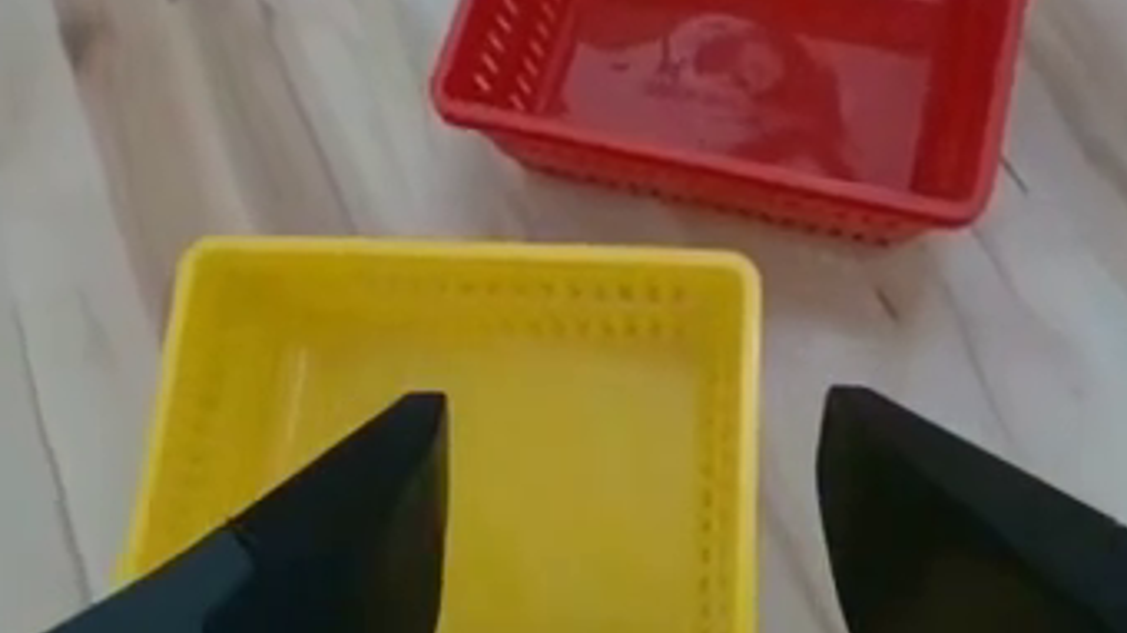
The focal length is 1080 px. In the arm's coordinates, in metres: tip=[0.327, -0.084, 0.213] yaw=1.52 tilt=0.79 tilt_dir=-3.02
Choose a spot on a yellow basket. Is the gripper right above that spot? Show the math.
Yellow basket: at (581, 346)
Where the gripper would land: (689, 621)
Offset right in the picture ≈ -0.027 m
Offset up in the picture ≈ 0.080 m
Picture right, in the arm's axes = (cos(yaw), sin(yaw)) = (cos(1.52), sin(1.52)) = (0.051, 0.999)
Picture up, in the arm's axes = (-sin(yaw), cos(yaw)) = (-0.999, 0.051)
Move = offset right × picture right + offset up × picture up = -0.027 × (0.051, 0.999) + 0.080 × (-0.999, 0.051) = (-0.081, -0.023) m
Target = tip + move = (0.327, -0.084) + (-0.081, -0.023) = (0.246, -0.107) m
Length of the move = √((-0.081)² + (-0.023)²) = 0.084 m
Lined up (within 0.02 m)? 0.084 ≥ 0.02, so no
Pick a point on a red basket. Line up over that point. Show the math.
Red basket: at (737, 31)
Where the gripper would land: (689, 621)
Offset right in the picture ≈ 0.029 m
Offset up in the picture ≈ 0.188 m
Picture right, in the arm's axes = (cos(yaw), sin(yaw)) = (cos(1.52), sin(1.52)) = (0.051, 0.999)
Picture up, in the arm's axes = (-sin(yaw), cos(yaw)) = (-0.999, 0.051)
Move = offset right × picture right + offset up × picture up = 0.029 × (0.051, 0.999) + 0.188 × (-0.999, 0.051) = (-0.186, 0.039) m
Target = tip + move = (0.327, -0.084) + (-0.186, 0.039) = (0.141, -0.045) m
Length of the move = √((-0.186)² + 0.039²) = 0.190 m
Lined up to begin with (within 0.02 m)? 0.190 ≥ 0.02, so no
